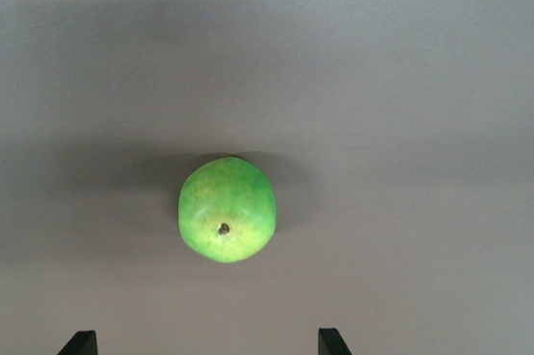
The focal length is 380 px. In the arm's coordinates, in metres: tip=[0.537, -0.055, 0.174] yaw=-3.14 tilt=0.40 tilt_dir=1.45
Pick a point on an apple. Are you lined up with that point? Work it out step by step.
Apple: pixel (226, 221)
Going straight down, the gripper lands at: (223, 202)
Error right in the picture ≈ 0.002 m
Error up in the picture ≈ -0.014 m
Picture right, in the arm's axes = (cos(yaw), sin(yaw)) = (cos(-3.14), sin(-3.14)) = (-1.000, -0.002)
Picture up, in the arm's axes = (-sin(yaw), cos(yaw)) = (0.002, -1.000)
Move = error right × picture right + error up × picture up = 0.002 × (-1.000, -0.002) + (-0.014) × (0.002, -1.000) = (-0.002, 0.014) m
Goal = tip + move = (0.537, -0.055) + (-0.002, 0.014) = (0.535, -0.041) m
Length of the move = √((-0.002)² + 0.014²) = 0.014 m
Lined up (within 0.02 m)? 0.014 < 0.02, so yes
